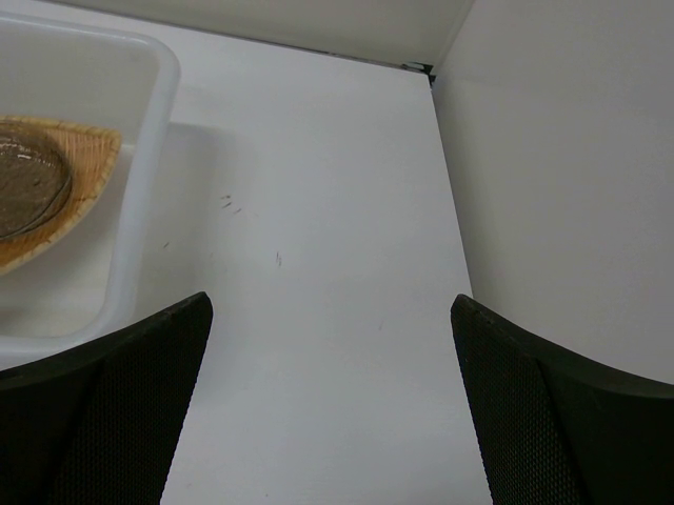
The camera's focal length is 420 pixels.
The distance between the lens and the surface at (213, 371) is 38 cm.
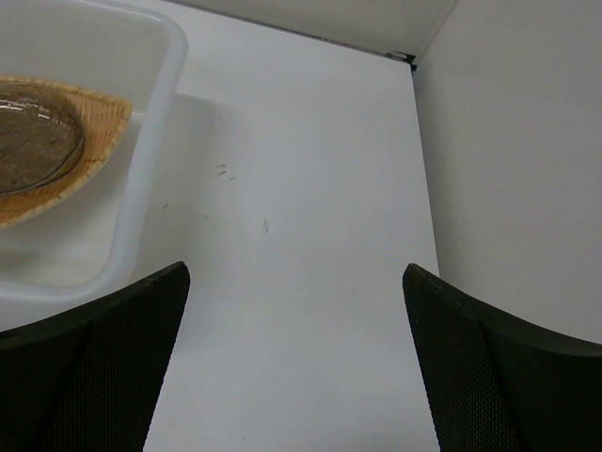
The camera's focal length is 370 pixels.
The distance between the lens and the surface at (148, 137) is 31 cm.
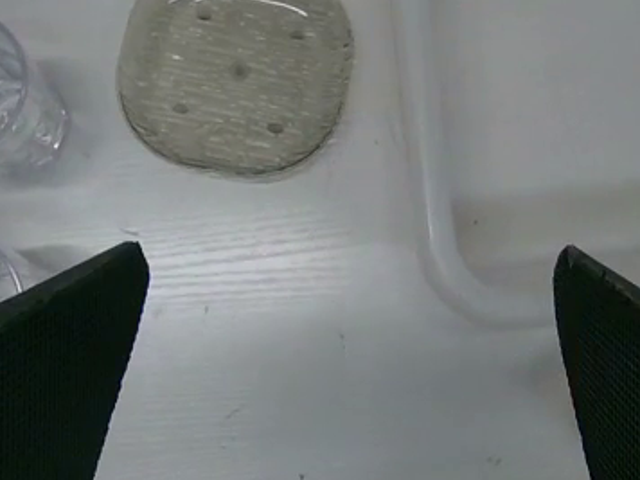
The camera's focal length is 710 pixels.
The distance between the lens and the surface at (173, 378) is 44 cm.
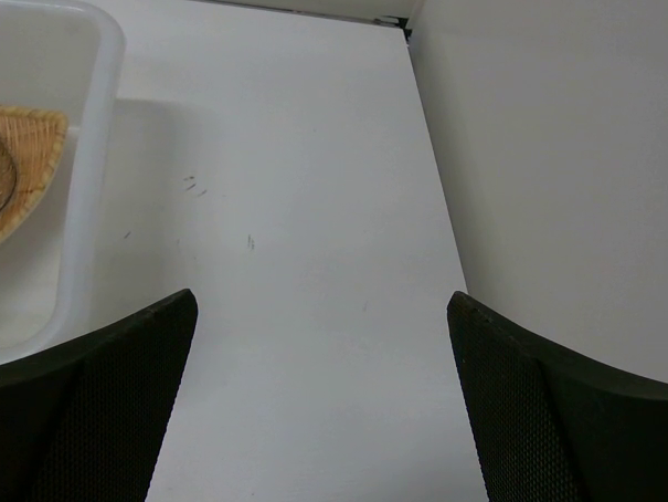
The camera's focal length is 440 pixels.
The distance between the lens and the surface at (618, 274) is 32 cm.
